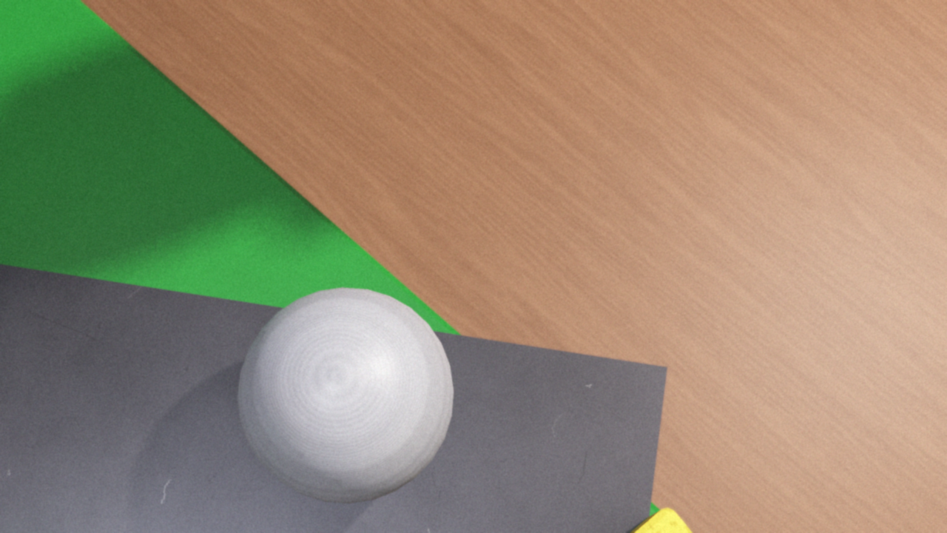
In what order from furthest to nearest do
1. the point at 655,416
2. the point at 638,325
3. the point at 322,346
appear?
the point at 638,325 > the point at 655,416 > the point at 322,346

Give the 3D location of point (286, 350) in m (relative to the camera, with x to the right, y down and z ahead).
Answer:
(-0.055, 0.025, 0.394)

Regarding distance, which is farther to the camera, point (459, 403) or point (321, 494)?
point (459, 403)

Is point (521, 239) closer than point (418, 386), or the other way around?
point (418, 386)

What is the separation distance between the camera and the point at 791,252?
1143 mm

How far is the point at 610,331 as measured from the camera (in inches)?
44.29

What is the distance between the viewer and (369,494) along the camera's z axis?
1.326 ft

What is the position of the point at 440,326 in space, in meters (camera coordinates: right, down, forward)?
(-0.011, 0.021, 0.460)

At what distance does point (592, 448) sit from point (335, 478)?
0.097m

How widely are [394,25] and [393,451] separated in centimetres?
84.4

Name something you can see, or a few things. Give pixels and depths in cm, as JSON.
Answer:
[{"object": "ball", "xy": [345, 395], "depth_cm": 38.6}]

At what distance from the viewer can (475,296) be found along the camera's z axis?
3.714 ft

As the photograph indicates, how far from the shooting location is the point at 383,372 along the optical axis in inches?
15.37

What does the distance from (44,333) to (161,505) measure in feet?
0.236

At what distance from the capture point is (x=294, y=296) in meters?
0.462

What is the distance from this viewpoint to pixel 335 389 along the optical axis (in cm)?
38.6

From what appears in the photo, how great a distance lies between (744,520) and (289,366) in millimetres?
767

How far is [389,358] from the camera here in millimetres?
393
